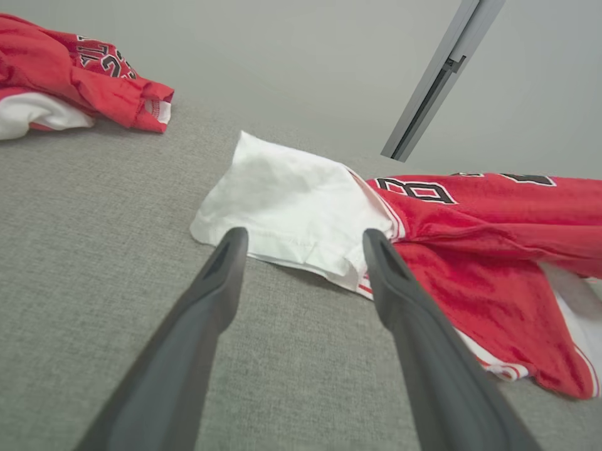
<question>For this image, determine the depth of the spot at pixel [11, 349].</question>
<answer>131 millimetres.</answer>
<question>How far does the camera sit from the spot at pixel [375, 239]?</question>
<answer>97 millimetres.</answer>
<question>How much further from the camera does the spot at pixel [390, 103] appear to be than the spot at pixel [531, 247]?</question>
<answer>457 millimetres.</answer>
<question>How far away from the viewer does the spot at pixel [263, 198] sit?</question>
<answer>199 millimetres.</answer>
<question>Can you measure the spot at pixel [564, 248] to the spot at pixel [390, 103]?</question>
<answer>543 millimetres.</answer>
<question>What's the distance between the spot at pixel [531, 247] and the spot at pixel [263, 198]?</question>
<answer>191 millimetres.</answer>
